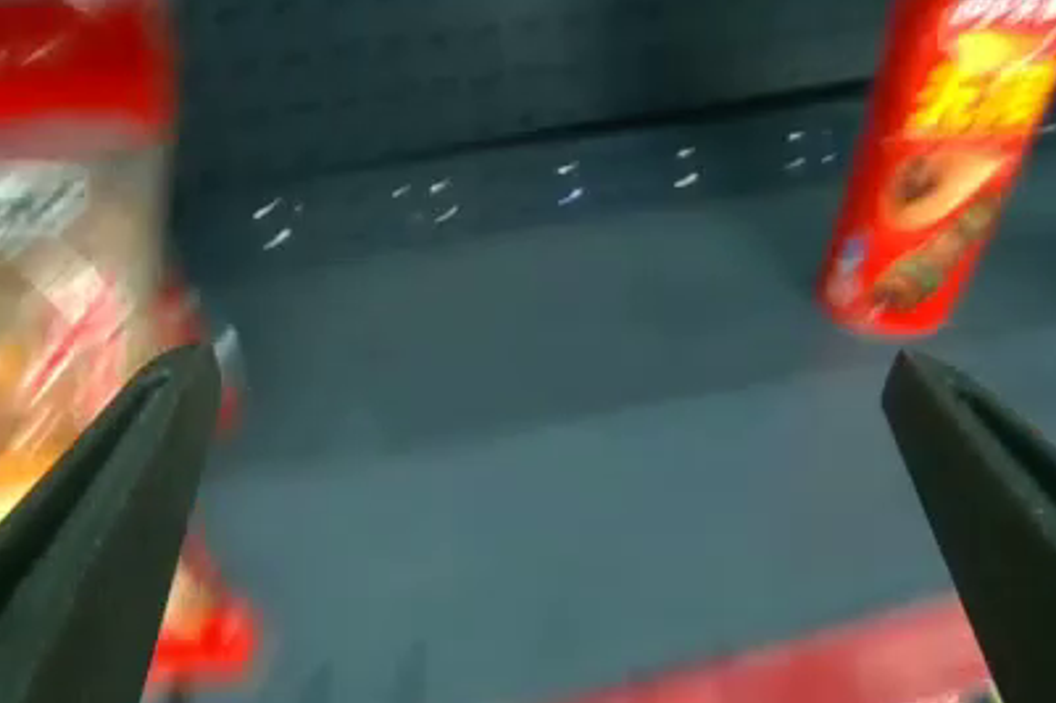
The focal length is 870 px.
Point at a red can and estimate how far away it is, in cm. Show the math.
Position in the image: (949, 119)
Edges: (878, 66), (1031, 144)
Apparent span = sqrt((1031 - 878)^2 + (144 - 66)^2) = 172 px
Actual span: about 7.2 cm
Distance from the camera = focal length * actual span / apparent span = 870 * 7.2 / 172 = 36.4 cm
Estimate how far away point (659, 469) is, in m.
0.352
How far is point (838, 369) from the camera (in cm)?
39.9
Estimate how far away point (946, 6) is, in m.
0.330
